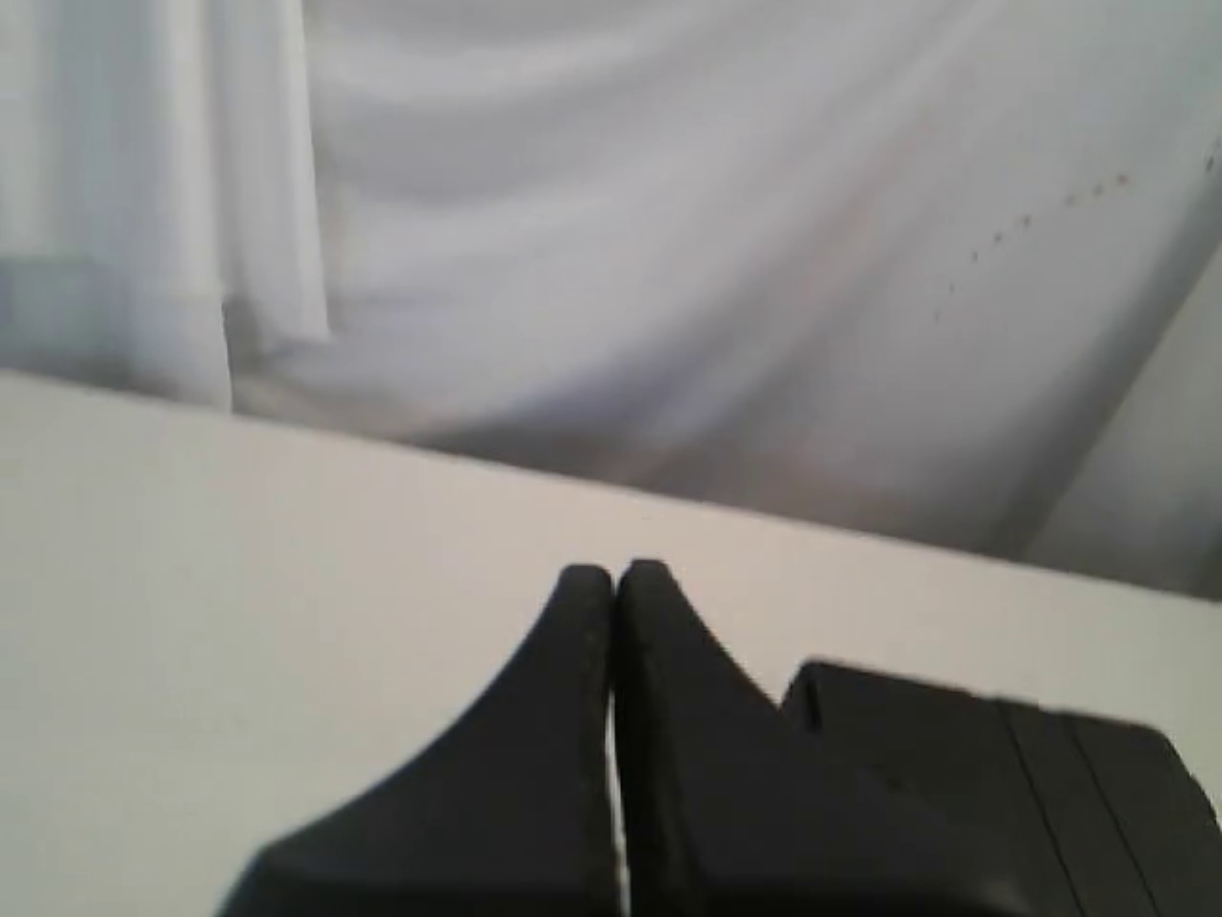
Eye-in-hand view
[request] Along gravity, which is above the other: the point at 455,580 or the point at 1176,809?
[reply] The point at 1176,809 is higher.
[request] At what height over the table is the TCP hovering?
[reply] The tips are 12.3 in up.
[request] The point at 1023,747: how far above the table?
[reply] It's 2.2 in up.
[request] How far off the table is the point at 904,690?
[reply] It's 2.2 in up.
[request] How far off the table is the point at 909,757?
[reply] Its height is 2.3 in.
